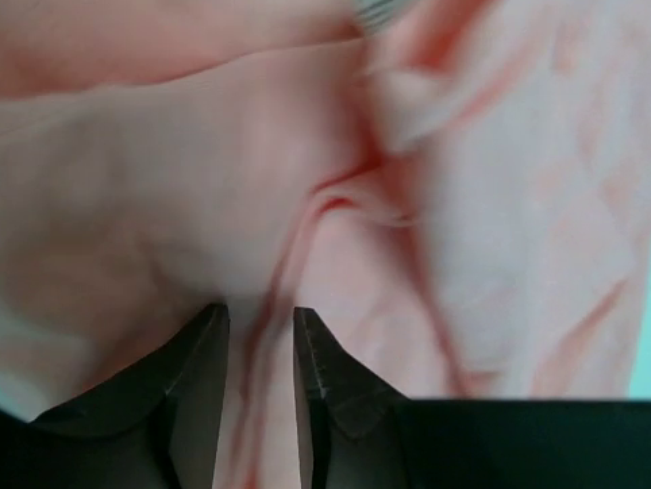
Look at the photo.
[INFO] finger-to-pink shirt at <195, 158> gap (inches): 1.9
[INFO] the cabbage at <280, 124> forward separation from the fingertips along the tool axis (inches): cabbage not visible
